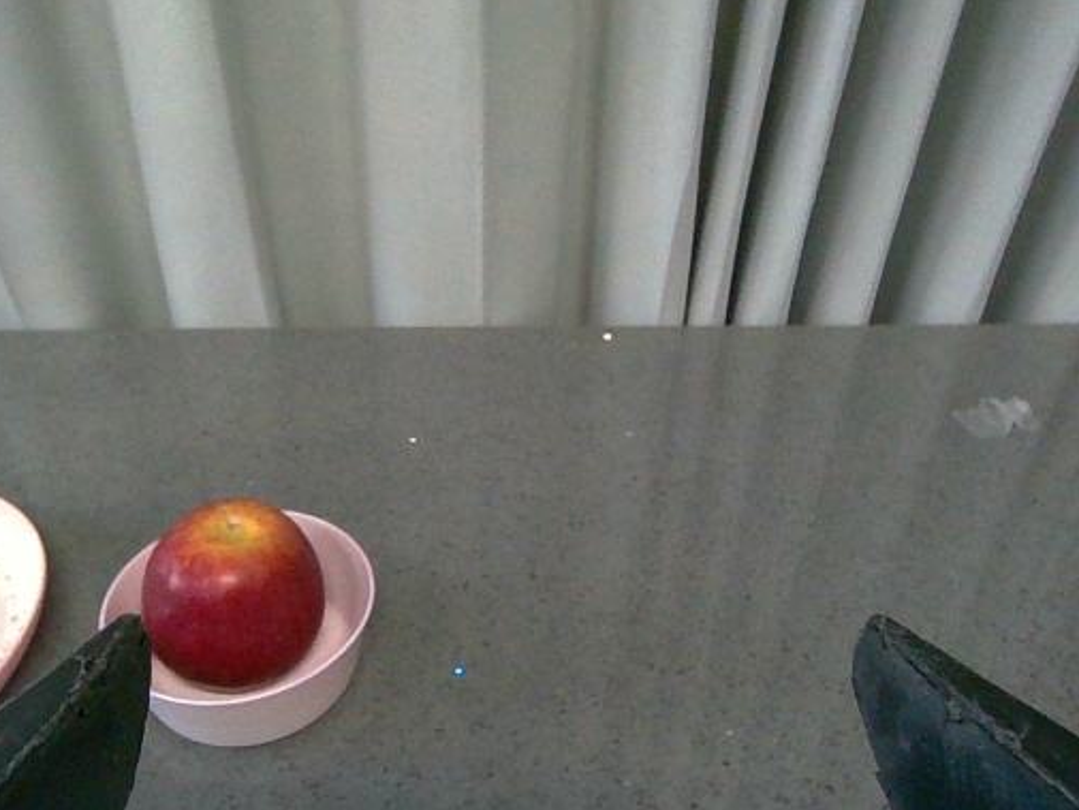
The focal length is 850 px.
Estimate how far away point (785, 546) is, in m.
0.473
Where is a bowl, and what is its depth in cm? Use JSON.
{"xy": [221, 717], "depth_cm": 34.4}
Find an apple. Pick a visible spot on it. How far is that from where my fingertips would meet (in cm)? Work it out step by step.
Where the fingertips would meet: pixel (499, 639), depth ≈ 10.0 cm
Apple: pixel (233, 603), depth ≈ 34.3 cm
Forward = object depth - fingertip depth = 34.3 - 10.0 = 24.3 cm
Right of the fingertips ≈ -8.8 cm
Down from the fingertips ≈ 4.0 cm
Distance = √(forward² + right² + down²) = √(24.3² + (-8.8)² + 4.0²) = 26.2 cm
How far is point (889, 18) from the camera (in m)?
0.567
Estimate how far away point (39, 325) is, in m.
0.721
